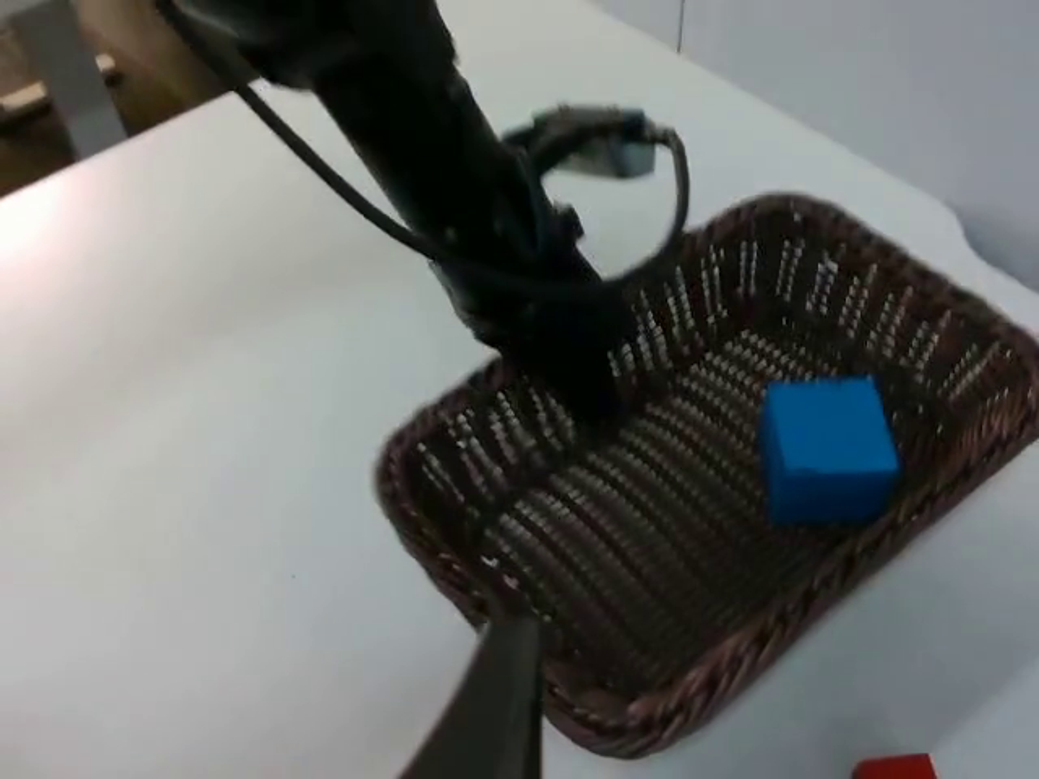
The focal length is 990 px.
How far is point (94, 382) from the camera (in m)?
0.63
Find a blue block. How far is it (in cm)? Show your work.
Location: (827, 450)
Endpoints: (824, 378), (834, 524)
Size in the image = √((834 − 824)² + (524 − 378)²) = 146 px
True size ≈ 7.5 cm
Depth = focal length × true size ÷ size in the image = 990 × 7.5 ÷ 146 = 50.9 cm
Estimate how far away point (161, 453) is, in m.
0.59
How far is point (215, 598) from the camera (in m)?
0.53
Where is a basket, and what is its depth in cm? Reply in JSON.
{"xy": [469, 560], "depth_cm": 48.3}
